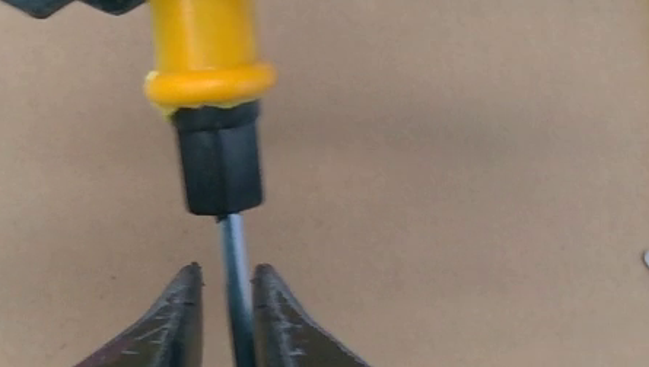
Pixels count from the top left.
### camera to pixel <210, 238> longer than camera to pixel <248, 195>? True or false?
true

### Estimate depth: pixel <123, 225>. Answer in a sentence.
The camera is separated from pixel <123, 225> by 23.8 centimetres.

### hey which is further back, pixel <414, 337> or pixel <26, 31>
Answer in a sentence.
Comparing how far pixel <414, 337> and pixel <26, 31> are from the camera, the farther is pixel <414, 337>.

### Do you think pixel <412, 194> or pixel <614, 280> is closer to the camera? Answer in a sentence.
Of pixel <412, 194> and pixel <614, 280>, the lower depth value goes to pixel <412, 194>.

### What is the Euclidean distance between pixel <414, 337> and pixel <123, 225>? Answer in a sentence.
The 3D distance between pixel <414, 337> and pixel <123, 225> comes to 14.1 centimetres.

